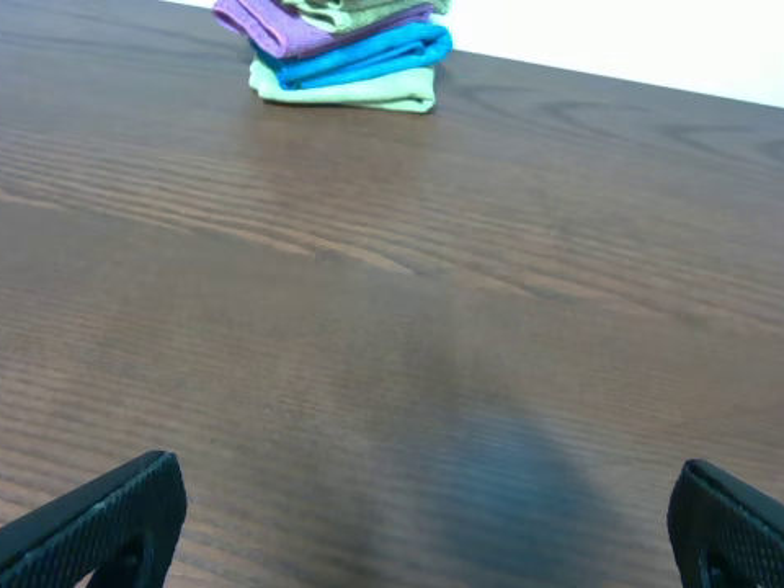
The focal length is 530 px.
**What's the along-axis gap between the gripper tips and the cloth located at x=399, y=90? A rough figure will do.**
About 40 cm.

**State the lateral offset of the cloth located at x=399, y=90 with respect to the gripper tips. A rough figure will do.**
Left 2 cm.

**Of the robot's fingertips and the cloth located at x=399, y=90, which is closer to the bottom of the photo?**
The robot's fingertips.

